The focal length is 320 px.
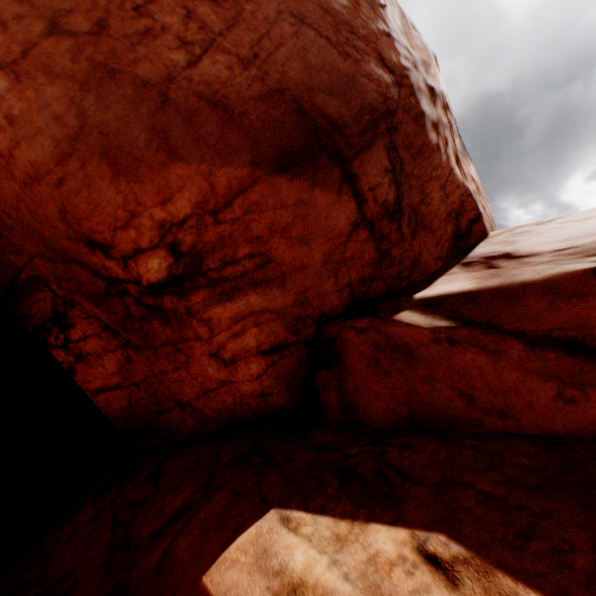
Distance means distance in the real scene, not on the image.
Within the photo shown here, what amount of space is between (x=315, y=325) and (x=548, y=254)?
170 inches

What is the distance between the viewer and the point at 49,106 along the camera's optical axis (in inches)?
170

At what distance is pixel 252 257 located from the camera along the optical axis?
5016mm

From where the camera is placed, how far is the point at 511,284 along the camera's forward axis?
506 cm

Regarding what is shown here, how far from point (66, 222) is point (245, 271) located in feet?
9.03

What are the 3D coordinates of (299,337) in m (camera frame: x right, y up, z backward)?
(0.02, -0.74, -6.02)

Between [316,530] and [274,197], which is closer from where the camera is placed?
[316,530]

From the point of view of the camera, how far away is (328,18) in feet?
18.4

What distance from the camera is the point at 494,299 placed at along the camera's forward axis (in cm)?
509

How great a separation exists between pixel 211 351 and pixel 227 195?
2570 millimetres

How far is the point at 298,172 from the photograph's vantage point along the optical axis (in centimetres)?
508

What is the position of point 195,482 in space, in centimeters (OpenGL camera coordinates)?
(-155, -278, -474)

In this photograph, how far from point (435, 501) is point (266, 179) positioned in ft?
15.3

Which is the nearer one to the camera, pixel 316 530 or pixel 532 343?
pixel 316 530

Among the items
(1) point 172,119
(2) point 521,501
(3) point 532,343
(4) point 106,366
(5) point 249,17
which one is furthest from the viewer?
(4) point 106,366

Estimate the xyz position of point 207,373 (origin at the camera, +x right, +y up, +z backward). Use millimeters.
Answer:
(-1642, -1371, -5764)

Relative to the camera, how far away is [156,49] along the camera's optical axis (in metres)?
4.86

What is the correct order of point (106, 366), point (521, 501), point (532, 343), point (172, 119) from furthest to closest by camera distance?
point (106, 366) > point (172, 119) > point (532, 343) > point (521, 501)

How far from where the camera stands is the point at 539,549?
9.28ft

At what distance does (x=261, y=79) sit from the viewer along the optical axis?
5079 mm

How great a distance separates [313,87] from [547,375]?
17.4ft

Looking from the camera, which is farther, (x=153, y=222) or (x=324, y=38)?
(x=324, y=38)

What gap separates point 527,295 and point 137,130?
240 inches
